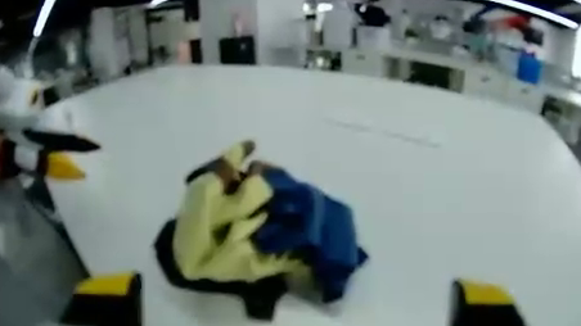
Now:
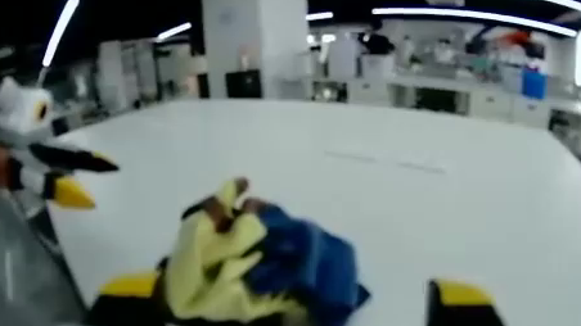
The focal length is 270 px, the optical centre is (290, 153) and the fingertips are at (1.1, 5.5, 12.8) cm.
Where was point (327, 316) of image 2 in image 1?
[329, 275]
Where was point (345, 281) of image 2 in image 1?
[345, 243]
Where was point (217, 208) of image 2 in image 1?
[226, 170]
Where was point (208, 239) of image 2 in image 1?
[217, 200]
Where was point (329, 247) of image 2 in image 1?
[331, 210]
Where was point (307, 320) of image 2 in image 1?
[311, 279]
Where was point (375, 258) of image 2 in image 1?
[371, 222]
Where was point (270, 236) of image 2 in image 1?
[276, 198]
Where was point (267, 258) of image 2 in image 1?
[273, 219]
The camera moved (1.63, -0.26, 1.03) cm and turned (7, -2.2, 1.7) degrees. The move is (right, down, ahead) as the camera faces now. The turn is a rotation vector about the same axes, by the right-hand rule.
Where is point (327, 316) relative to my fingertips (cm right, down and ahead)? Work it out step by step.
Match in image 1: (329, 275)
Lens distortion: large, but it has little effect on this depth
With the camera's turn undone = (329, 275) rotated by (-7, 2.2, -1.7) degrees = (347, 317)
Disparity in x = 347 - 327 = 20 px
Pixels from centre = 347 - 290 = 57 px
Depth = (focal length × move right - pixels from centre × move ahead) / disparity = (270 × 1.63 - 57 × 1.03) / 20 = (440.1 - 58.71) / 20 = 381.39 / 20 = 19.1 cm
Right of the camera ≈ 3.0 cm
Down from the camera ≈ 13.3 cm
From the fingertips = (right, down, depth) - fingertips = (3.0, 13.3, 19.1) - (1.1, 5.5, 12.8) = (1.9, 7.8, 6.3) cm
Between the fingers? no
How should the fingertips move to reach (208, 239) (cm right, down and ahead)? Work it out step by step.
Match in image 1: (217, 200)
Lens distortion: too large to triangulate
Estimated depth ≈ 22.1 cm
Right of the camera ≈ -7.2 cm
Down from the camera ≈ 7.5 cm
From the fingertips = (right, down, depth) - fingertips = (-7.2, 7.5, 22.1) - (1.1, 5.5, 12.8) = (-8.3, 2.0, 9.3) cm
Between the fingers? no
